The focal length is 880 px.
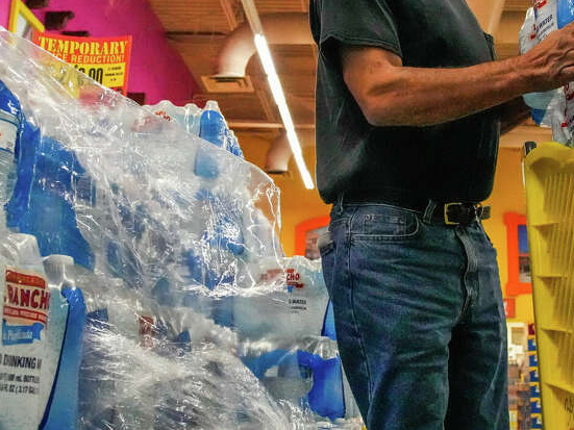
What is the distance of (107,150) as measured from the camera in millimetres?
2249

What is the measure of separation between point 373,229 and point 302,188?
51.9 feet

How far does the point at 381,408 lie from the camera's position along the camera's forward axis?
1.55 meters

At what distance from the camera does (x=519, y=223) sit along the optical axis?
1574 centimetres

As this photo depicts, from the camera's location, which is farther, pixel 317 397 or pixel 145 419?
pixel 317 397

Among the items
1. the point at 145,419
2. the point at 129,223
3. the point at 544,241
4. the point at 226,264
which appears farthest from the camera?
the point at 226,264

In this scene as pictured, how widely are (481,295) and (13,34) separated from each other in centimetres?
126

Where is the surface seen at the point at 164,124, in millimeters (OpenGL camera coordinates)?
(-386, 289, -2840)

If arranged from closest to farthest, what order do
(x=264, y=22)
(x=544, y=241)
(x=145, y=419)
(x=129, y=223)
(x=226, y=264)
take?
(x=544, y=241) → (x=145, y=419) → (x=129, y=223) → (x=226, y=264) → (x=264, y=22)

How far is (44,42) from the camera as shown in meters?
5.82

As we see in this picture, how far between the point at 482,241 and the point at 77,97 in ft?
4.01

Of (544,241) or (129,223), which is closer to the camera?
(544,241)

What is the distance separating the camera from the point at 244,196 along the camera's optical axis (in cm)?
310

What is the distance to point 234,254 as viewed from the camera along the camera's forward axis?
115 inches

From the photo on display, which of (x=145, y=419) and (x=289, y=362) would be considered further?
(x=289, y=362)

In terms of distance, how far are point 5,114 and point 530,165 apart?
91cm

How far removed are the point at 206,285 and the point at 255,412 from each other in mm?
812

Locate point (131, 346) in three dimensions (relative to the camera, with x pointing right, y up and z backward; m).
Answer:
(-0.30, -0.26, -1.78)

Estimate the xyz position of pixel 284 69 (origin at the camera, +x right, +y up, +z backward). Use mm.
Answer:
(-25, 2244, -13527)

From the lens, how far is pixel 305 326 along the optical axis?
3.08 meters

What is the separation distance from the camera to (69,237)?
1991mm

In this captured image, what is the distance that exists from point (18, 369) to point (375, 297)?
2.00 ft

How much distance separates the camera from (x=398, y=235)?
5.23ft
